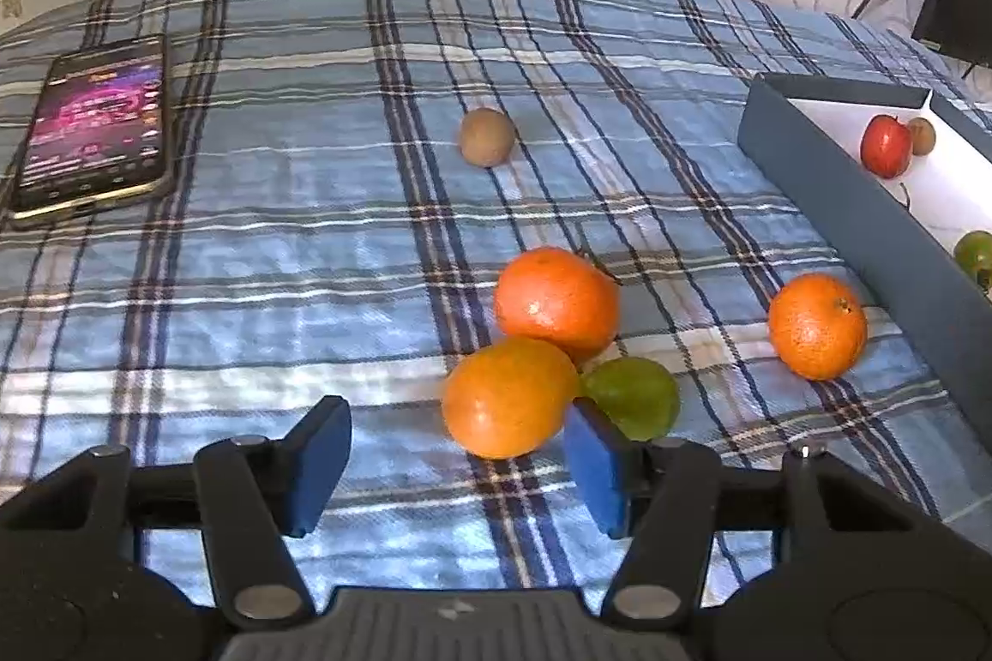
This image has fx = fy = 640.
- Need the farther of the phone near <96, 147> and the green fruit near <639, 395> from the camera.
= phone
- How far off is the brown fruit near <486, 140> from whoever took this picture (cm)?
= 26.6
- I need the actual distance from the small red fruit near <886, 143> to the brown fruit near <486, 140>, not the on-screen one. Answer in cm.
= 22.4
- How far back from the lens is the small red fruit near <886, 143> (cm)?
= 29.0
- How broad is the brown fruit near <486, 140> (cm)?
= 2.3
